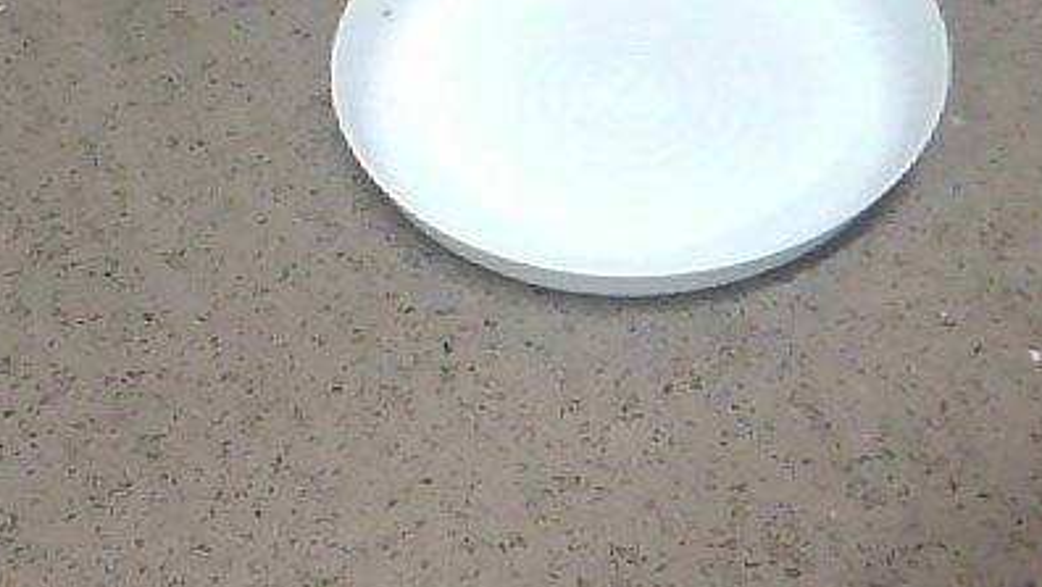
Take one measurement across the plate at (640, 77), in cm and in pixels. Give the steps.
Physical size ≈ 18.1 cm
Edges: (332, 84), (948, 84)
Size in the image = 948 - 332 = 616 px
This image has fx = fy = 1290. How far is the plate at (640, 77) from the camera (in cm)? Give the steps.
Distance from the camera = focal length * physical size / size in the image = 1290 * 18.1 / 616 = 37.9 cm
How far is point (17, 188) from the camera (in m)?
0.41
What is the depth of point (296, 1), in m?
0.45
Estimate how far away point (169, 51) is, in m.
0.44
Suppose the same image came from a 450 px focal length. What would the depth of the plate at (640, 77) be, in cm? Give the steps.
Distance from the camera = focal length * physical size / size in the image = 450 * 18.1 / 616 = 13.2 cm
